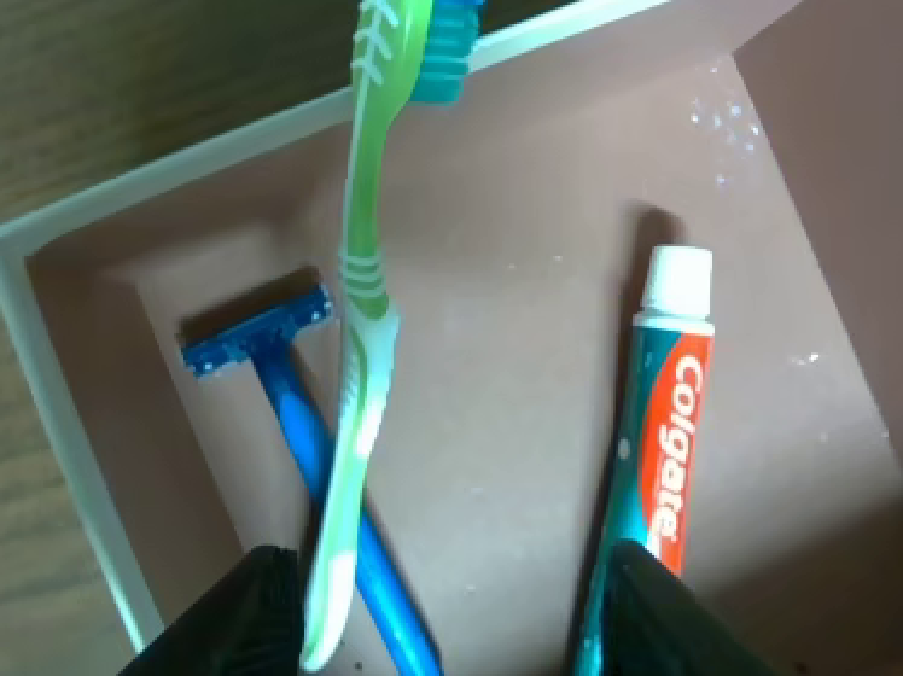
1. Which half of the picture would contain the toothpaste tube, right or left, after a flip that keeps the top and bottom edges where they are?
left
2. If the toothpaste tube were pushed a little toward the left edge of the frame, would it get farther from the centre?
no
